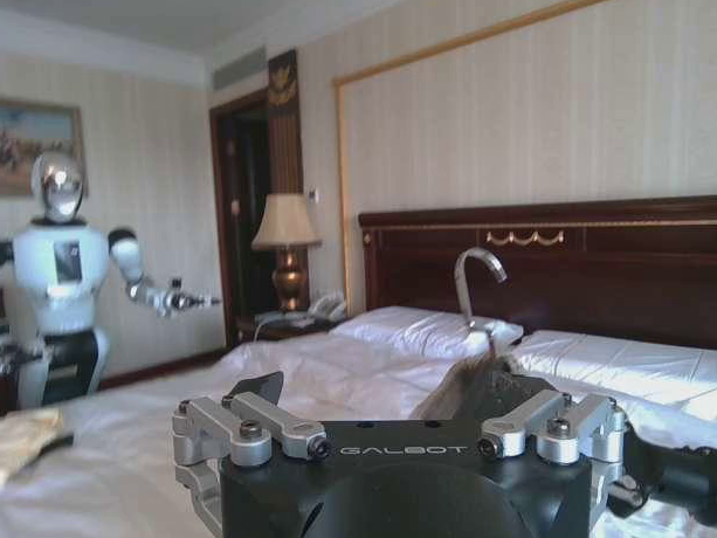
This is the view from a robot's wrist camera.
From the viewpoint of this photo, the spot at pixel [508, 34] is 2.01 m away.
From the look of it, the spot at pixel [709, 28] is 1.54 m from the camera.
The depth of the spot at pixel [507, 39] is 2.01 m.
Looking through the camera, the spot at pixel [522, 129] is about 2.01 m away.
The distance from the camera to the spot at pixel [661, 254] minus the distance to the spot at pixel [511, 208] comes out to -0.37 m.
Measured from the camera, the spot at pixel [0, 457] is 1.06 m away.
